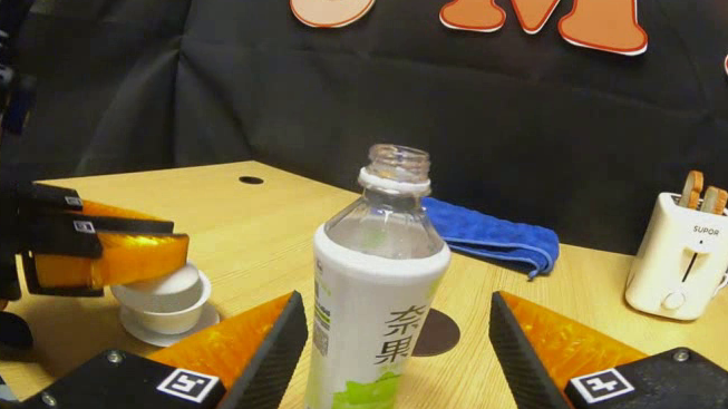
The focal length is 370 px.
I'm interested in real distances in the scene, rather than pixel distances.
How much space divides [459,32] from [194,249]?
570mm

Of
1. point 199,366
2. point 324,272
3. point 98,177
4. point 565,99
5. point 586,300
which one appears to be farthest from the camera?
point 98,177

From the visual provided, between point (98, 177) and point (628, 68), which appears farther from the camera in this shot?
point (98, 177)

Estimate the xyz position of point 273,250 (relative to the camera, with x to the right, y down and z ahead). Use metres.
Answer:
(-0.120, 0.072, 0.467)

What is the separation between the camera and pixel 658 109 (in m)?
0.395

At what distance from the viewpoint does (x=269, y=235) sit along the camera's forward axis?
1.679 feet

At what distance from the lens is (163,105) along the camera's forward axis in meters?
0.909

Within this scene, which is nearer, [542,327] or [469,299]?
[542,327]

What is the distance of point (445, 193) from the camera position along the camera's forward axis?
648 millimetres

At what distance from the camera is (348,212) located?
0.150 m

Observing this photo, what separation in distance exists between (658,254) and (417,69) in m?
0.524

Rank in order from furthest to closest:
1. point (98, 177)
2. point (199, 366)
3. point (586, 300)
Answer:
point (98, 177) > point (586, 300) > point (199, 366)

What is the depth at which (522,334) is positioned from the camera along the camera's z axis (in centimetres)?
11.1

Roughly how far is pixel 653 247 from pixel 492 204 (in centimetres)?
31.1

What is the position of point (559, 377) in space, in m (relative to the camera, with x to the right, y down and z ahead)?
(0.054, 0.061, 0.082)

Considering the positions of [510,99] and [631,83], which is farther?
[510,99]

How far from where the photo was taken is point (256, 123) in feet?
2.918

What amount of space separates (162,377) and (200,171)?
2.554ft

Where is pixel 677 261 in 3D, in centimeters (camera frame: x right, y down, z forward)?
(35.1, 9.7, 29.2)

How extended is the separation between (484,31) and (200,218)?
1.902ft

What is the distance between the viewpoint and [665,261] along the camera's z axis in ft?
1.007

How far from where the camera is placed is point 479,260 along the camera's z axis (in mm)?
502

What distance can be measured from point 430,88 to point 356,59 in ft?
0.606
